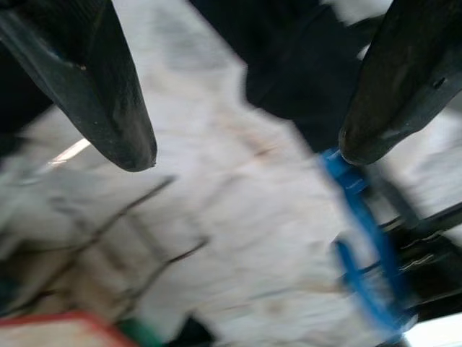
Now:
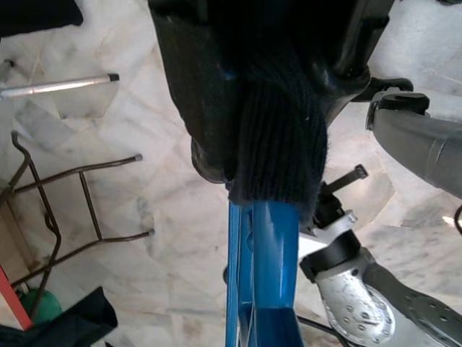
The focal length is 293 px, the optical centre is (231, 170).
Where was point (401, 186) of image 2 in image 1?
hidden
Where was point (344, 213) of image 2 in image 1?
moved
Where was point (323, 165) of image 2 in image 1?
on the gripper
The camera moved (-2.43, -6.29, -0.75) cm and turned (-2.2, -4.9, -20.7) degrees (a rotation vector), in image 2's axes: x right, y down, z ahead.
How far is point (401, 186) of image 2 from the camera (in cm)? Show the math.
In image 1: hidden, so can't triangulate
Depth ≈ 88.6 cm
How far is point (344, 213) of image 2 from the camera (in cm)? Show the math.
In image 1: it moved, so can't triangulate
Depth ≈ 30.4 cm
